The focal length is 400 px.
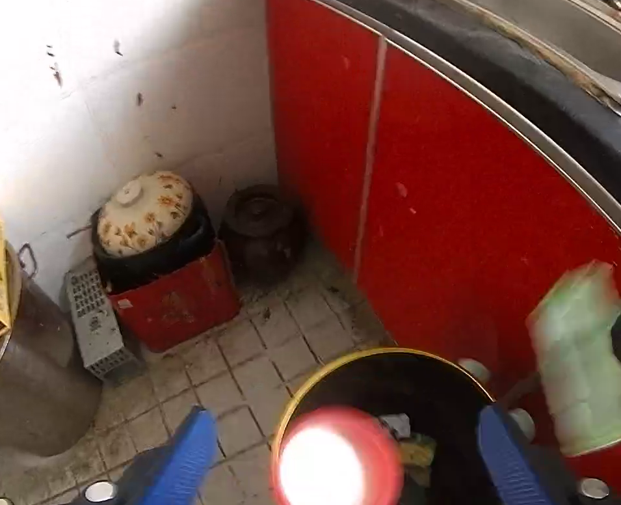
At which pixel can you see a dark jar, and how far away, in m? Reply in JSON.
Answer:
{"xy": [263, 226], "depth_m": 0.901}

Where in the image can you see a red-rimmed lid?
[337, 478]

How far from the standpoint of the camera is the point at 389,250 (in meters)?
0.657

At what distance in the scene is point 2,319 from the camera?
52.3 centimetres

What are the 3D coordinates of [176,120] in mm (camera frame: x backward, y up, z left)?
(-809, 292, 293)

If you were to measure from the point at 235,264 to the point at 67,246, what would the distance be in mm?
436

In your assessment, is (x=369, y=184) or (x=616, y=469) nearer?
(x=616, y=469)

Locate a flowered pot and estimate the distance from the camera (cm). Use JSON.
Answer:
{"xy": [160, 267], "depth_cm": 74.3}

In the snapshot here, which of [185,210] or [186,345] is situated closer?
[185,210]

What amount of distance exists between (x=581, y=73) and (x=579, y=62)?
0.024 m

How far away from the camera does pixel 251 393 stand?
0.866 m

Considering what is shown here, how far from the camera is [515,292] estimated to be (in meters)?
0.404

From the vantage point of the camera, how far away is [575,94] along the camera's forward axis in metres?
0.237

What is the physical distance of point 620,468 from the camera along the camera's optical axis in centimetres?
30.2

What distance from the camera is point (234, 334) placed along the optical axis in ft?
3.142

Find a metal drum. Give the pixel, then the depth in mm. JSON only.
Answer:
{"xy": [29, 376], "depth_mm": 609}

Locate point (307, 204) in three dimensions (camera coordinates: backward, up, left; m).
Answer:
(-0.951, 0.114, 0.008)

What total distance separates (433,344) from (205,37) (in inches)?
28.56

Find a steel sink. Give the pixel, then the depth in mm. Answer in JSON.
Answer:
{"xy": [536, 13], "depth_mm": 520}

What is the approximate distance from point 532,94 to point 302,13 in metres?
0.467

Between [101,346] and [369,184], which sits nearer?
[369,184]

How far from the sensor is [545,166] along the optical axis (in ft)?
0.993
